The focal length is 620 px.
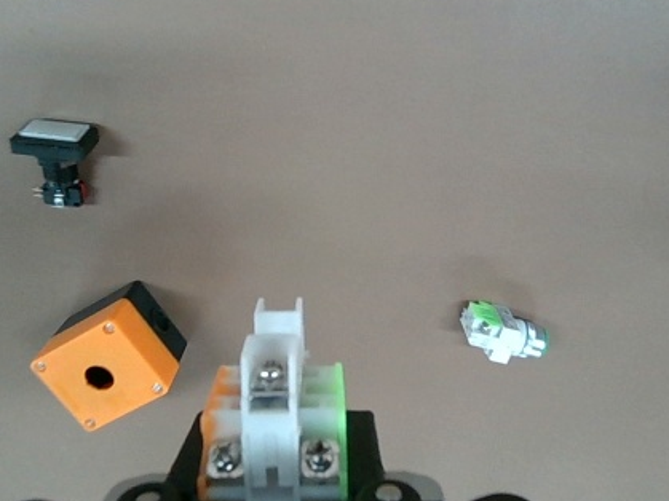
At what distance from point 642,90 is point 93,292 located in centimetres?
44.0

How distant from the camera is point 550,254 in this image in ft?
1.571

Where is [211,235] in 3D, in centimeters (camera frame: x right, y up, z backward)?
(-9.5, 1.2, -47.5)

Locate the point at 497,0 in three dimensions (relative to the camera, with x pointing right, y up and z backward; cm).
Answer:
(10.8, 16.6, -40.1)

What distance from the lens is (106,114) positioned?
0.435 meters

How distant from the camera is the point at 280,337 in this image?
0.142 meters

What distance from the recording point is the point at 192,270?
48.8 centimetres

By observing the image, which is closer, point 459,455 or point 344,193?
point 344,193

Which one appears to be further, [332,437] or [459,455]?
[459,455]

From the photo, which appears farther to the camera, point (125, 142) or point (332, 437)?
point (125, 142)

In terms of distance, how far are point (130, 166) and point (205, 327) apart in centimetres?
14.5

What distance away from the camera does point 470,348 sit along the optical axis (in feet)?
1.692

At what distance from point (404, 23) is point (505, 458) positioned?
1.272 feet

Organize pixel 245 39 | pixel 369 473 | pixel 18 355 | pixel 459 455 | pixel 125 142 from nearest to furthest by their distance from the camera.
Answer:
pixel 369 473
pixel 245 39
pixel 125 142
pixel 18 355
pixel 459 455

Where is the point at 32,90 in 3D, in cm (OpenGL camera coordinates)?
(-21.5, 11.4, -42.8)

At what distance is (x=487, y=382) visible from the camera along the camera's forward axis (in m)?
0.530

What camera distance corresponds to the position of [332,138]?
44.1cm

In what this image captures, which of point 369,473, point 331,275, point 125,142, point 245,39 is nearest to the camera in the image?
point 369,473

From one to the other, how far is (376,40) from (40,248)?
0.303 metres

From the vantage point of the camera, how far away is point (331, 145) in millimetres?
444

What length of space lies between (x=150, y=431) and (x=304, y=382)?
45.5cm

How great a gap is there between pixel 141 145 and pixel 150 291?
0.395 feet

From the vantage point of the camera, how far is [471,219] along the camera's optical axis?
0.467 metres
